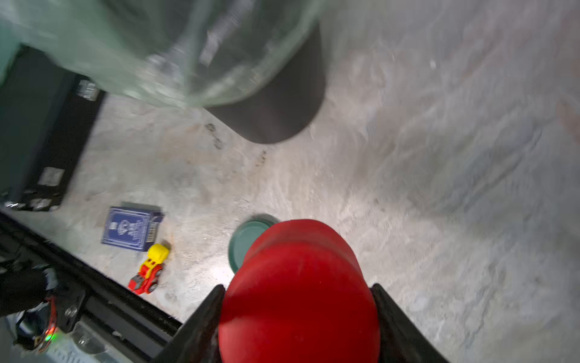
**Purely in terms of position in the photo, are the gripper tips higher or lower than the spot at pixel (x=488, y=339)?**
The gripper tips are higher in the photo.

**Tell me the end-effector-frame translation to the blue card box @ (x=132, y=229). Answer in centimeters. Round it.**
Go 27 centimeters to the left, 13 centimeters down and 20 centimeters forward.

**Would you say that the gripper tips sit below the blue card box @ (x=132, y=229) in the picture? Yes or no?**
Yes.

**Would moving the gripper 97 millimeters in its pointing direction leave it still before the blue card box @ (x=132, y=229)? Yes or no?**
Yes.

